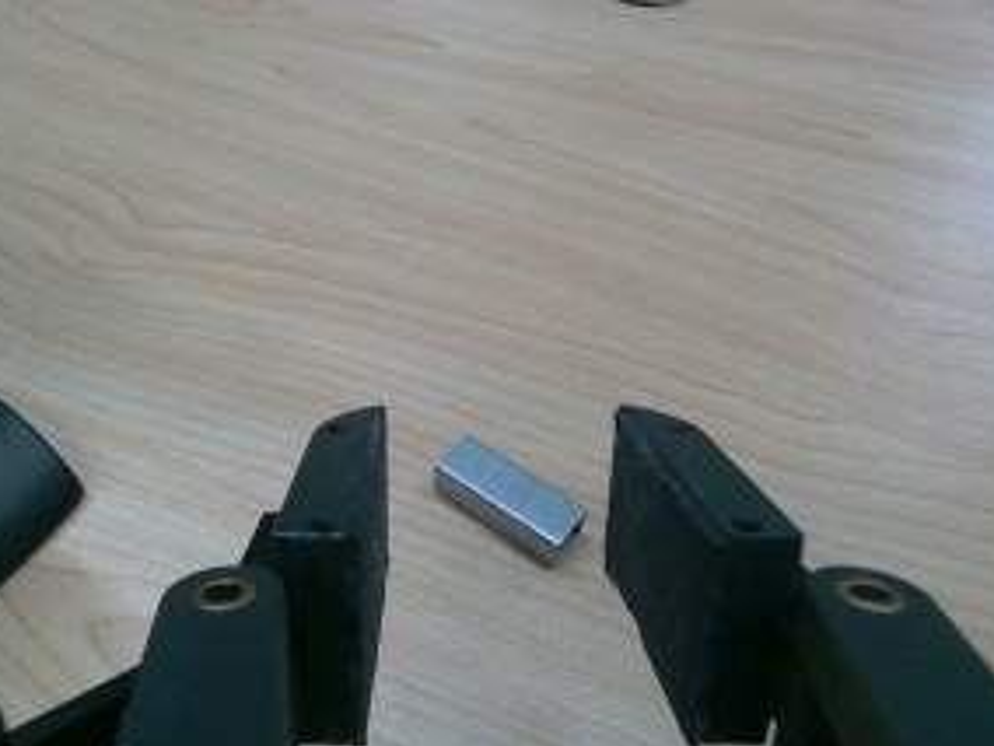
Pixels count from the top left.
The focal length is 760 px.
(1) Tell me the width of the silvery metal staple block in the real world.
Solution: 0.6 inches
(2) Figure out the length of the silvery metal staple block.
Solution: 1.4 inches
